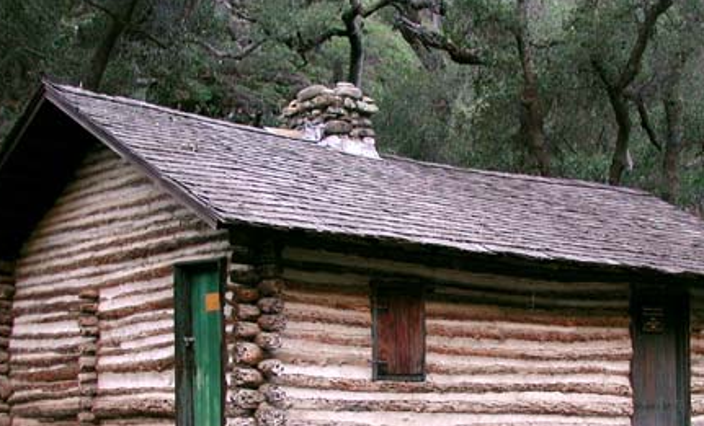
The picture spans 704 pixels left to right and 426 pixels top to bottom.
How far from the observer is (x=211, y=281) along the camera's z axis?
42.3 ft

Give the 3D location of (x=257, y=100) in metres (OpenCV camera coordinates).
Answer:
(-2.70, -3.21, 32.25)

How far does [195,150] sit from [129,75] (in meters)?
12.6

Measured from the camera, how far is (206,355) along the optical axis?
12.8 metres

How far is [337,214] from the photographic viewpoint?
41.4ft

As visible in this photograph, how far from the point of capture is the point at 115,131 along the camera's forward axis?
13.0 m

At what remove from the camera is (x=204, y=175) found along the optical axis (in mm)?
12429

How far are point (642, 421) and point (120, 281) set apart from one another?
7.71 meters

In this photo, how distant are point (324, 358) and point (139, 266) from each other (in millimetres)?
2879

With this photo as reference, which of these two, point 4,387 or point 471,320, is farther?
point 4,387

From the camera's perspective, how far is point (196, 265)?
42.8 feet

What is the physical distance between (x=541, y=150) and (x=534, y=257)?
1214 centimetres

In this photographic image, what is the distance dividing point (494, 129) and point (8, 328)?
13.8 meters

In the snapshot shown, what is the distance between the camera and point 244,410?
11846 mm

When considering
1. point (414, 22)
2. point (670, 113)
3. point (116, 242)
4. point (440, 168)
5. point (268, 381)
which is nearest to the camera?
point (268, 381)

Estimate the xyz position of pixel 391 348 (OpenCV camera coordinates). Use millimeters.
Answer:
(465, 1608, 13293)

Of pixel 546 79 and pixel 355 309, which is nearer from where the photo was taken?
pixel 355 309

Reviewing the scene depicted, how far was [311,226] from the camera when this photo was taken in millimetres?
11660

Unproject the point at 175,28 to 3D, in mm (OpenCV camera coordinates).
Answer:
(-3804, -3981, 24499)

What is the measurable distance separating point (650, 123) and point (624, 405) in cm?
1327

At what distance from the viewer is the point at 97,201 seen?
15.0 meters

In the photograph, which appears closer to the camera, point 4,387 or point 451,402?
point 451,402

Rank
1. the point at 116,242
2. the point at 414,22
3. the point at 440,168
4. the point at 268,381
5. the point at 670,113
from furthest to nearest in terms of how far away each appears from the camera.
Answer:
1. the point at 414,22
2. the point at 670,113
3. the point at 440,168
4. the point at 116,242
5. the point at 268,381
